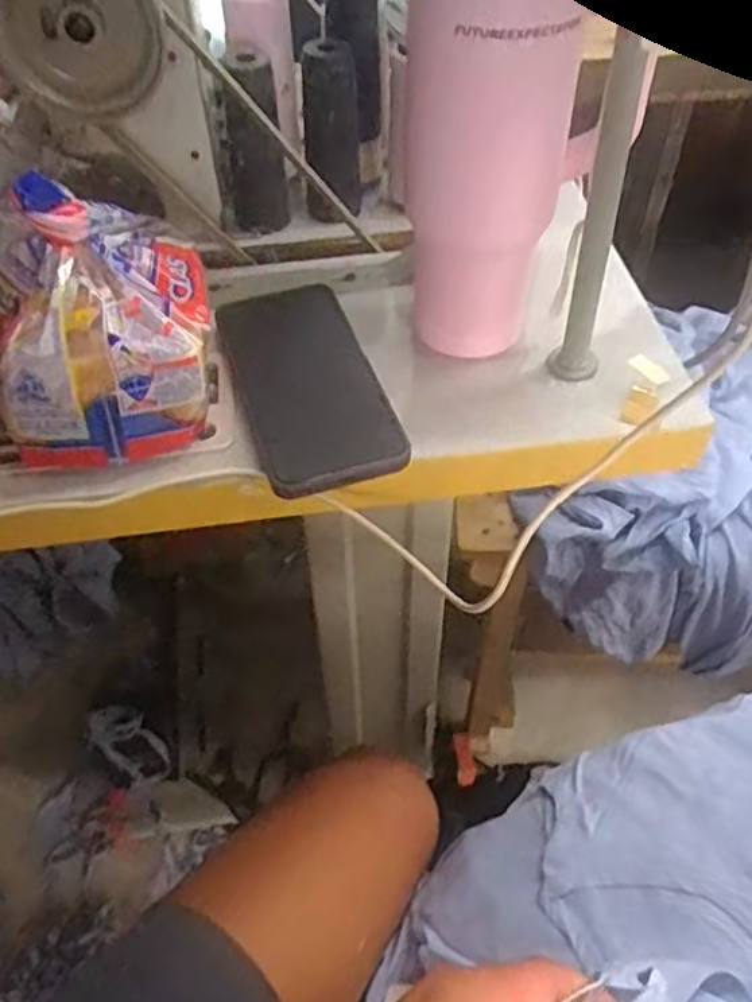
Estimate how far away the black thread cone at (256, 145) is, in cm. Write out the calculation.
Opposite edges: (242, 51), (262, 235)
Physical span ≈ 13.1 cm
Span in the image = sqrt((262 - 242)^2 + (235 - 51)^2) = 185 px
Focal length ≈ 800 px
Depth = focal length * physical span / span in the image = 800 * 13.1 / 185 = 56.6 cm
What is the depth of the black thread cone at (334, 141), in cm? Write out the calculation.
Opposite edges: (327, 36), (335, 222)
Physical span ≈ 13.1 cm
Span in the image = sqrt((335 - 327)^2 + (222 - 36)^2) = 186 px
Depth = focal length * physical span / span in the image = 800 * 13.1 / 186 = 56.3 cm
